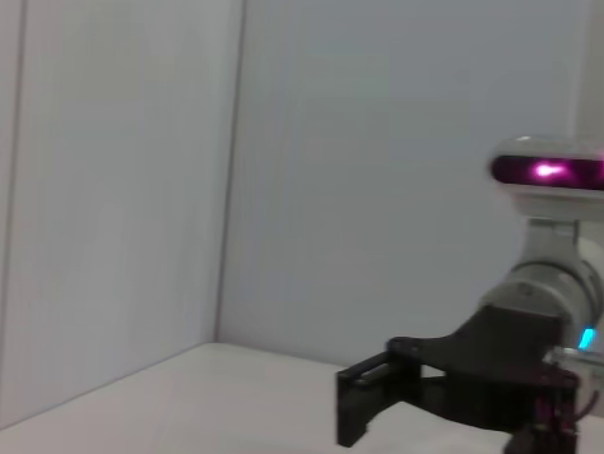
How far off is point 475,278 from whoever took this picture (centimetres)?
About 86.0 cm from the camera.
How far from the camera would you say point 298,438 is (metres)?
Estimated at 0.683 m.
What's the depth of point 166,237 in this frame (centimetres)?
Somewhere near 82.4 cm.
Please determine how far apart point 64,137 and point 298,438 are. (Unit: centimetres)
Roughly 32.6 cm.
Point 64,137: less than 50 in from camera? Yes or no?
Yes.
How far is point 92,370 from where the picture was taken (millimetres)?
733 mm.
